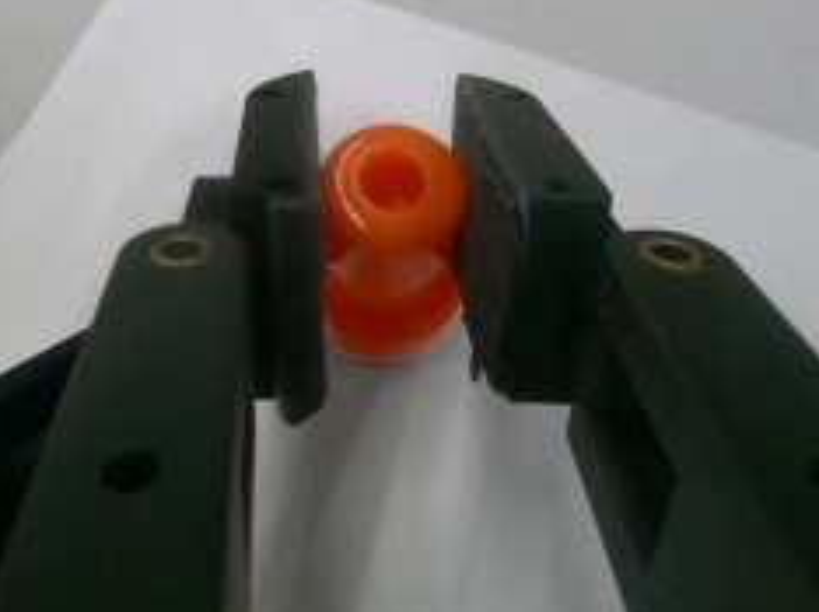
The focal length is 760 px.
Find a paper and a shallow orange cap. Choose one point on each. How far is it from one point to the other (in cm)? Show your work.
Paper: at (421, 508), depth ≈ 10.6 cm
Shallow orange cap: at (390, 169), depth ≈ 10.1 cm
Offset in the image plane ≈ 4.7 cm
Depth offset = 10.6 - 10.1 = 0.5 cm
Distance = √(offset in the image plane² + depth offset²) = √(4.7² + 0.5²) = 4.7 cm
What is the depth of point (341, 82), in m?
0.138
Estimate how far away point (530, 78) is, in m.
0.140
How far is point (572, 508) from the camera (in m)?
0.107
